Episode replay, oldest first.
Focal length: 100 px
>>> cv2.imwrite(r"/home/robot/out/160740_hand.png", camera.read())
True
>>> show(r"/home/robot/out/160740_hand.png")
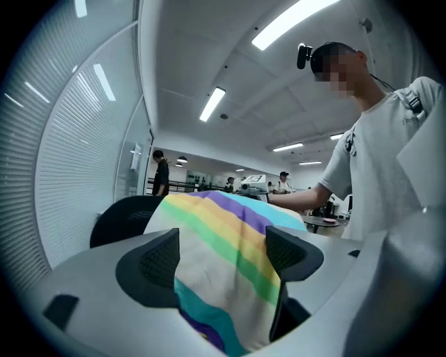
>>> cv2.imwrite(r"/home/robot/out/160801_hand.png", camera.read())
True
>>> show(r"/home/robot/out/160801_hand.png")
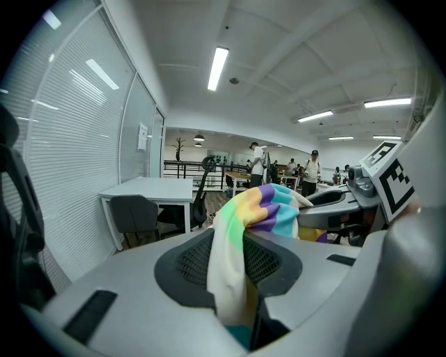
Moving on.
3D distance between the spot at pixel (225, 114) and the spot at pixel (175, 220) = 3.49 metres
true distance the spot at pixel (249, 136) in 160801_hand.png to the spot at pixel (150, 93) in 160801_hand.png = 3.23 metres
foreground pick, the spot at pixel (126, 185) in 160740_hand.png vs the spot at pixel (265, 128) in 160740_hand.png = the spot at pixel (126, 185) in 160740_hand.png
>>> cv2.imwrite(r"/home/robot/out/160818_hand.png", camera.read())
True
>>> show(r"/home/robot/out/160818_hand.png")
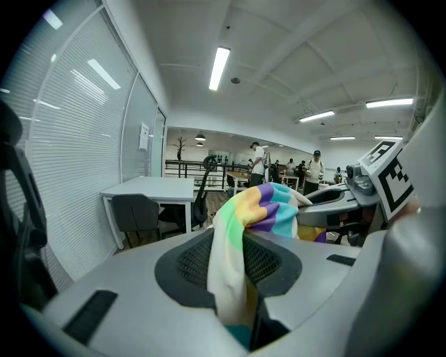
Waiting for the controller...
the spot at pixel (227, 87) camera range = 2.71 metres
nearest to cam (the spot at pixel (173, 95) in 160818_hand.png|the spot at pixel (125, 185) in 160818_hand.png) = the spot at pixel (125, 185) in 160818_hand.png
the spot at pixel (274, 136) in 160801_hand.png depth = 3.96 metres
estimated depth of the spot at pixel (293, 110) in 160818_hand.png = 3.37 metres
